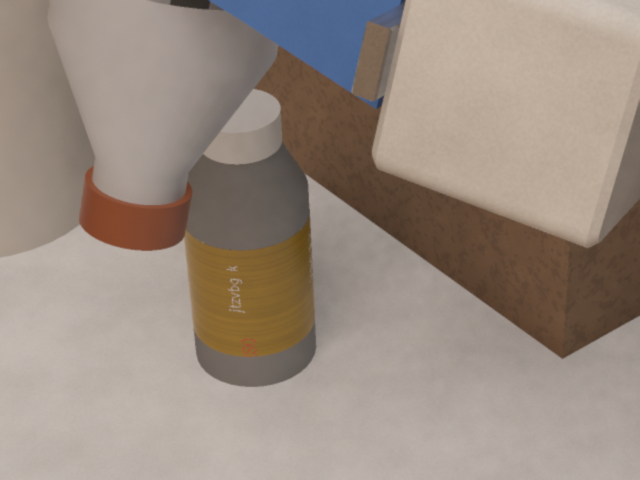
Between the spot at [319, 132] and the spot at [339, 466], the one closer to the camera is the spot at [339, 466].
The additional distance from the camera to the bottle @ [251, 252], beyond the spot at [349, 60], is 23.0 cm.
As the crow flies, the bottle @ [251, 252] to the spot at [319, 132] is 14.1 cm.
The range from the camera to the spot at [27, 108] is 67.0 cm.
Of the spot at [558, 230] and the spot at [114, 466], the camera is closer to the spot at [558, 230].
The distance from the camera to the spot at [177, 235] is 46.9 cm.
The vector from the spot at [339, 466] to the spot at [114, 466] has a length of 8.1 cm.
